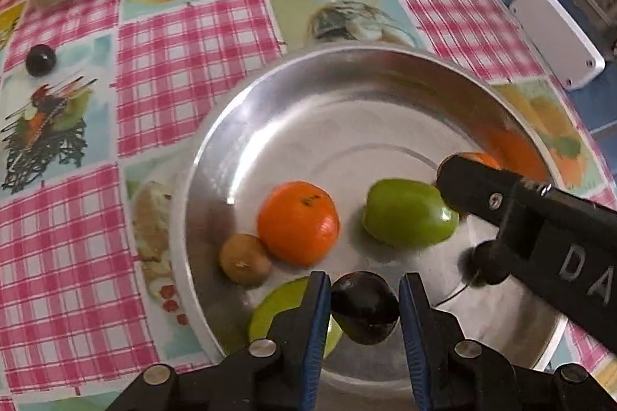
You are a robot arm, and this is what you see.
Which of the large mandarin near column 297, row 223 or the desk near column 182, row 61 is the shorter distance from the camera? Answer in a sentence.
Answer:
Measured from the camera, the closer of the large mandarin near column 297, row 223 and the desk near column 182, row 61 is the large mandarin.
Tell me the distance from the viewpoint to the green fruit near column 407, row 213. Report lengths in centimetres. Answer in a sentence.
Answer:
The green fruit near column 407, row 213 sits 17.8 cm from the camera.
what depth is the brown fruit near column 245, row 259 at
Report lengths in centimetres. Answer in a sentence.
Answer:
The distance from the camera to the brown fruit near column 245, row 259 is 16.0 cm.
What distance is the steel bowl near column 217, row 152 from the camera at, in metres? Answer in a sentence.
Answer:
The steel bowl near column 217, row 152 appears at a camera distance of 0.174 m.
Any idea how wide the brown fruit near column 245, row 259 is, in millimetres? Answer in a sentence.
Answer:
The breadth of the brown fruit near column 245, row 259 is about 27 mm.
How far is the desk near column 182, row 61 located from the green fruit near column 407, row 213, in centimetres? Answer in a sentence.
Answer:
Measured in 3D, the distance from the desk near column 182, row 61 to the green fruit near column 407, row 213 is 18.4 cm.
